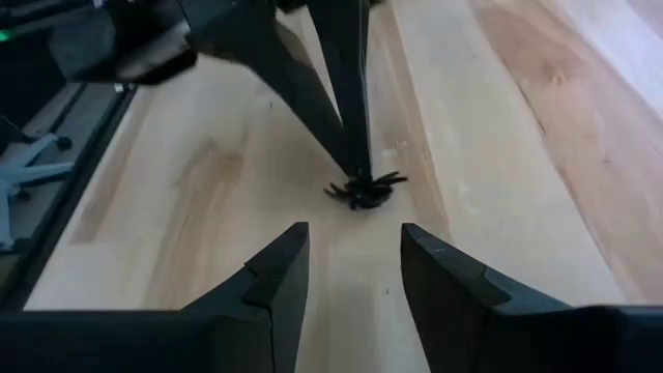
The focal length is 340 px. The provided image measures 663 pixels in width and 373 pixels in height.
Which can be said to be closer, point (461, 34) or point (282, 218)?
point (282, 218)

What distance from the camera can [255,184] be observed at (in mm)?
158

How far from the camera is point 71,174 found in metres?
0.20

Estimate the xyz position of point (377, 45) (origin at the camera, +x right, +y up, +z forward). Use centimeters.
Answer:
(3.0, 8.4, 20.3)

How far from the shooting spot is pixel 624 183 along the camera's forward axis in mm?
117

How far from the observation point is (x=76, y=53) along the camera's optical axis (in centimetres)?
12.9

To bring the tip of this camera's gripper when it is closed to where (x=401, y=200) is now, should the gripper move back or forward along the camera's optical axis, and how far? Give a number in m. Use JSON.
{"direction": "forward", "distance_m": 0.025}

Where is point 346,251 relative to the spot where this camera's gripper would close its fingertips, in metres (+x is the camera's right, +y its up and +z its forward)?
(-0.003, -0.006, 0.018)

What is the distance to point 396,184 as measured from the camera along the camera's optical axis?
0.457ft

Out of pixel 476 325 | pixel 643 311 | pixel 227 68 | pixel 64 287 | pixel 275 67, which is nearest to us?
pixel 643 311

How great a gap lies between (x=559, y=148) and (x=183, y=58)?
17.2 centimetres

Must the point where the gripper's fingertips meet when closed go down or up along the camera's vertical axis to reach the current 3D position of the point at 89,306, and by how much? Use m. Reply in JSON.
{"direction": "down", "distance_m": 0.032}

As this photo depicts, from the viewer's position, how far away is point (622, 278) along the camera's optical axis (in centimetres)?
10.0

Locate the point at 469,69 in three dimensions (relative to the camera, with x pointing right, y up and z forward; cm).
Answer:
(7.2, 5.8, 17.1)

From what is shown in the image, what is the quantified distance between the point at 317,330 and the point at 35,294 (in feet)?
0.43

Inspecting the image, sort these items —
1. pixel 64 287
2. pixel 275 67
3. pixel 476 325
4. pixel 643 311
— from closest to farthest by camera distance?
pixel 643 311, pixel 476 325, pixel 275 67, pixel 64 287

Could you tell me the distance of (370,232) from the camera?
5.09 inches

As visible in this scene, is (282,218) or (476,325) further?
(282,218)

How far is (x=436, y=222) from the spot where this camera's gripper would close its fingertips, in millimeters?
34

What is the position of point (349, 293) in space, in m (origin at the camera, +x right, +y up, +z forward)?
(0.008, -0.038, 0.117)

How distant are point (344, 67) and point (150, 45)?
0.277 ft

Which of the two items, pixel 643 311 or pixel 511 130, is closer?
pixel 643 311

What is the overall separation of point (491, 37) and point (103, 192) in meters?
0.23

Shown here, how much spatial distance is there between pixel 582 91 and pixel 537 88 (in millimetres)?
17

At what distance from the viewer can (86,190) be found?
0.610ft

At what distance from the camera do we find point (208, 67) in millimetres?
236

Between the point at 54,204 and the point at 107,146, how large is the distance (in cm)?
4.4
